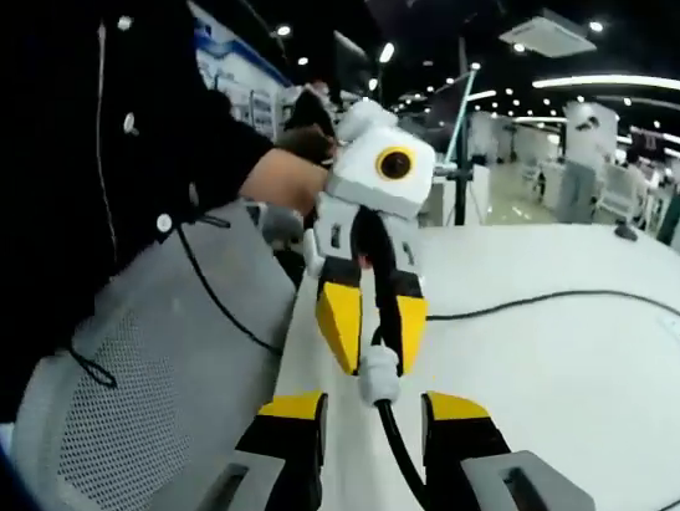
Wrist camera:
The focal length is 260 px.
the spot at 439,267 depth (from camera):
417 millimeters
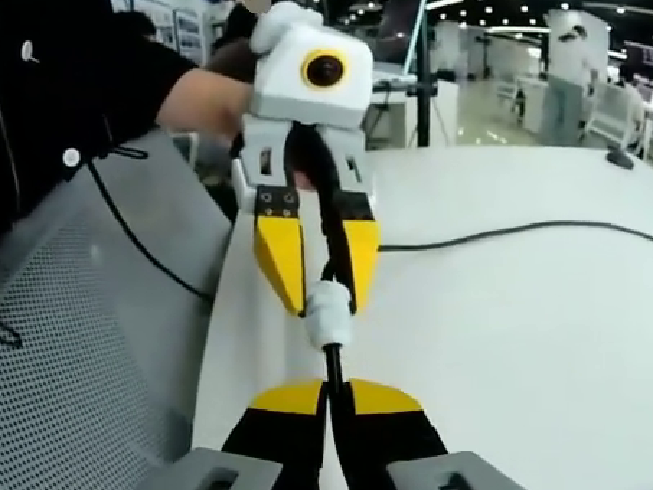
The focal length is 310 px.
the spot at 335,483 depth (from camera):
139 millimeters
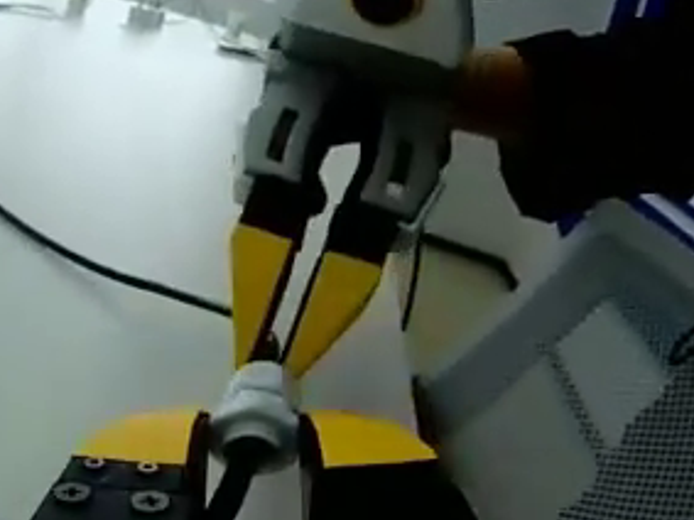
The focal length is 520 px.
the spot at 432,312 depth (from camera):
2015 millimeters
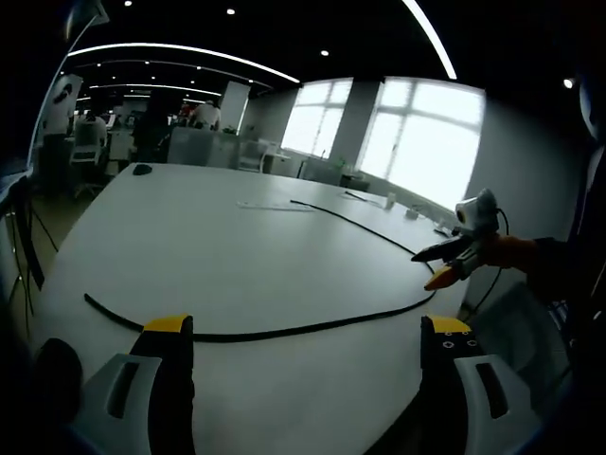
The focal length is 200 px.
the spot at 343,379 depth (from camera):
171 millimeters
